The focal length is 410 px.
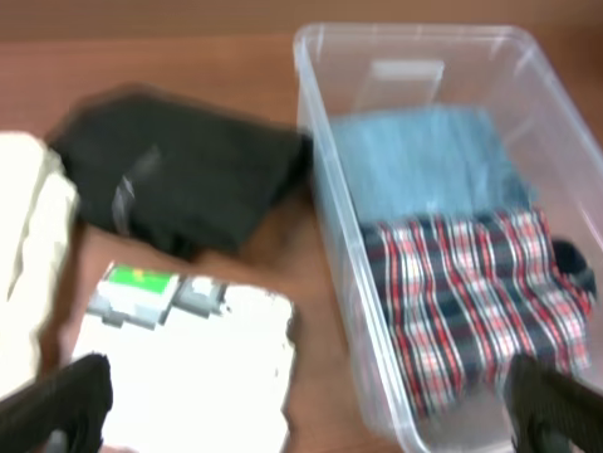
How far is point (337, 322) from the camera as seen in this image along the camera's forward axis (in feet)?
1.365

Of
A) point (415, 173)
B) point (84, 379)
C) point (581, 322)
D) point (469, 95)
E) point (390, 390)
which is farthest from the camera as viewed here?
point (469, 95)

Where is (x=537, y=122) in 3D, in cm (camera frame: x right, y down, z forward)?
(26.6, -11.7, 45.2)

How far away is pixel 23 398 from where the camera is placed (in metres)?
0.070

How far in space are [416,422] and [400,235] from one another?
0.166 m

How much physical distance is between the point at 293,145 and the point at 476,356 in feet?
0.900

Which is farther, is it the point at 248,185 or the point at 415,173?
the point at 415,173

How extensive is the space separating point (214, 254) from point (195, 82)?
0.278 metres

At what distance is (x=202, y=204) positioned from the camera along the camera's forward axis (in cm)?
40.5

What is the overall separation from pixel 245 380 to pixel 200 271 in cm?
13.3

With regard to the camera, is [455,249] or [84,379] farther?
[455,249]

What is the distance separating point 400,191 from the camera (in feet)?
1.478

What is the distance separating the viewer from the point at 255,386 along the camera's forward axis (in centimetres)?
34.4

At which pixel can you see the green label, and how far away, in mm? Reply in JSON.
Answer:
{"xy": [141, 279], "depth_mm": 415}

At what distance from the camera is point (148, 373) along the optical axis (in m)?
0.339

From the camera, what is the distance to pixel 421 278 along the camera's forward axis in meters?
0.380

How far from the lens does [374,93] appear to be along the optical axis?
0.488 m

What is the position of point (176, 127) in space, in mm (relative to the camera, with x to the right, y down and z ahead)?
(-146, -115, 481)

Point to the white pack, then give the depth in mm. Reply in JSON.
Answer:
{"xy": [191, 365], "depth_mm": 349}
